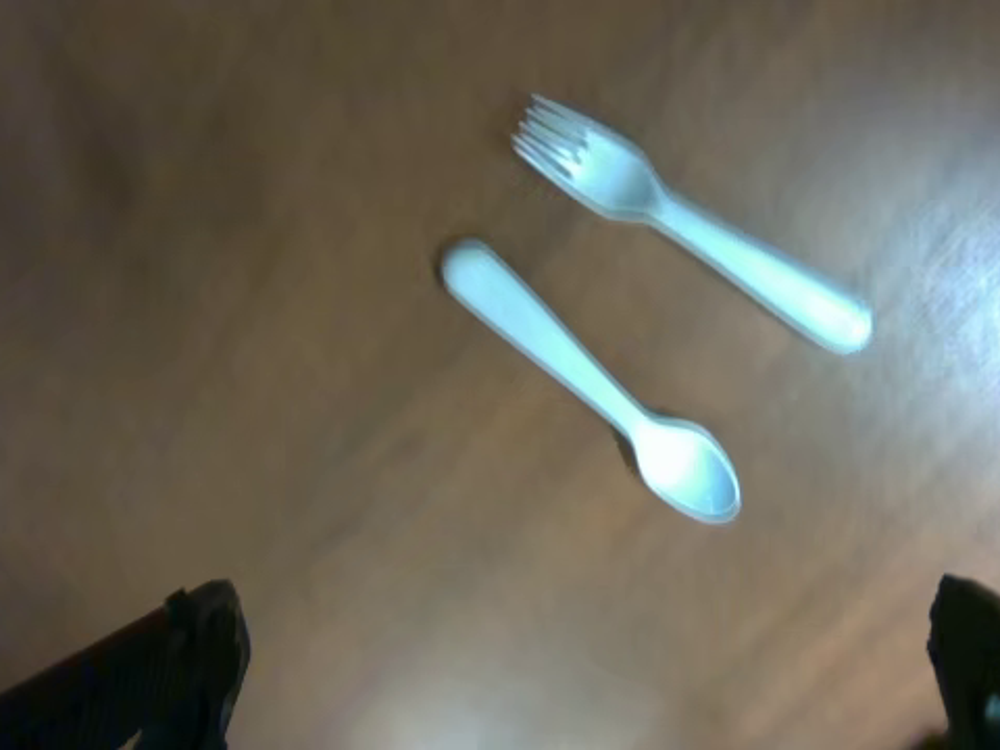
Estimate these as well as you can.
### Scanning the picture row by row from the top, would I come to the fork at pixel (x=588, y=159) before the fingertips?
yes

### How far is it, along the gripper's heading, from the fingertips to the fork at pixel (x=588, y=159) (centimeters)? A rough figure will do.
~19 centimeters

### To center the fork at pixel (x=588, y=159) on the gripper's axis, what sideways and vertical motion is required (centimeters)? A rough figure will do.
right 1 centimeter / up 4 centimeters

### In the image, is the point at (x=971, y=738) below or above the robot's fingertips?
below

